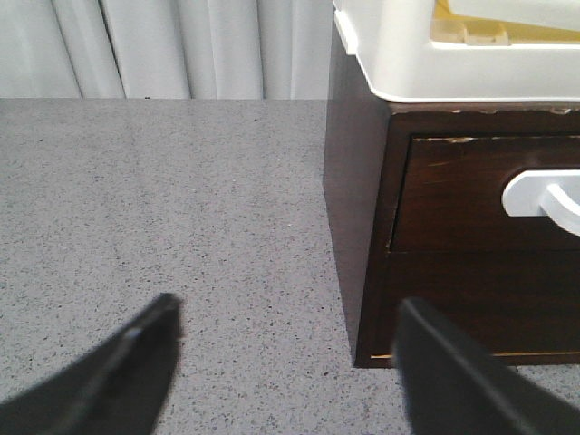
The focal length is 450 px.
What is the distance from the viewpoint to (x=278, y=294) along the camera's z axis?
15.69 inches

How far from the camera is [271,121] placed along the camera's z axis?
675mm

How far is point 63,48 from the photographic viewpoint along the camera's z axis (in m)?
0.690

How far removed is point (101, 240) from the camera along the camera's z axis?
45.7 centimetres

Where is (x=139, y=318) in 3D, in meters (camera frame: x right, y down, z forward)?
(-0.032, 0.025, 0.095)

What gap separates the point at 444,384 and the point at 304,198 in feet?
1.423

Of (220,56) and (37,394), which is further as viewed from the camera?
(220,56)

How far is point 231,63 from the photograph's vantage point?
699 mm

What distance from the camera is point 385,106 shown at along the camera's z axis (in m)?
0.228

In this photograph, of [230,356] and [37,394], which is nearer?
[37,394]

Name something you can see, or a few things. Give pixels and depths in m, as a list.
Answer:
- white plastic box (435, 54): 0.211 m

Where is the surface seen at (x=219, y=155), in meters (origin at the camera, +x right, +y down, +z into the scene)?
(-0.094, -0.059, 0.594)

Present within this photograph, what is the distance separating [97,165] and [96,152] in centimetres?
3.5

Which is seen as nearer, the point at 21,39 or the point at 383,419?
the point at 383,419

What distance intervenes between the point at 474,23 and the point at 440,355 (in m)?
0.180

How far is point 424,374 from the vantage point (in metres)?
0.096

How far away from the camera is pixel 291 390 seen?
0.326 metres

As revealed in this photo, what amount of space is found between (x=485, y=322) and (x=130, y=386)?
0.288 metres
